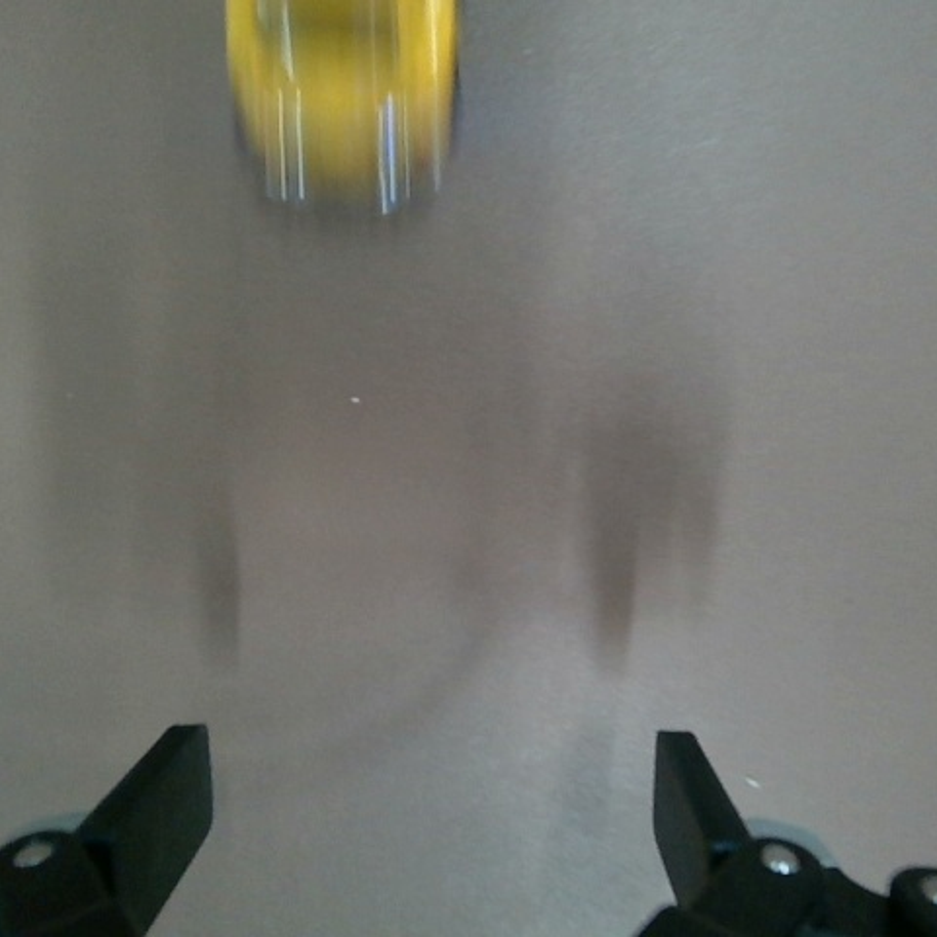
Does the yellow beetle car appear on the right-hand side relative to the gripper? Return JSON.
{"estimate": false}
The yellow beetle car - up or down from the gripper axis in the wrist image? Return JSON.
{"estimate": "up"}
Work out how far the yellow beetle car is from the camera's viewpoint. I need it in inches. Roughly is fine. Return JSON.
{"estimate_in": 6}
